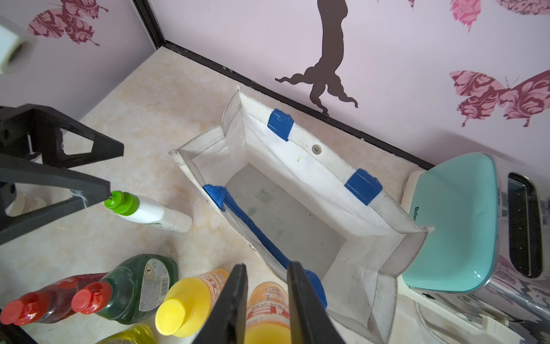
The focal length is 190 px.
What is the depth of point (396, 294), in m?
0.20
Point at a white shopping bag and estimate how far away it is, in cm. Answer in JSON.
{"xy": [293, 216], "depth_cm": 46.0}
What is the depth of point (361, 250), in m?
0.31
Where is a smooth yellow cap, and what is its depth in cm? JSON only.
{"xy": [170, 313], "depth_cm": 18.5}
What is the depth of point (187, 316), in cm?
19.3
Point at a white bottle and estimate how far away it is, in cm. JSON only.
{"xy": [140, 209], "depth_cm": 29.7}
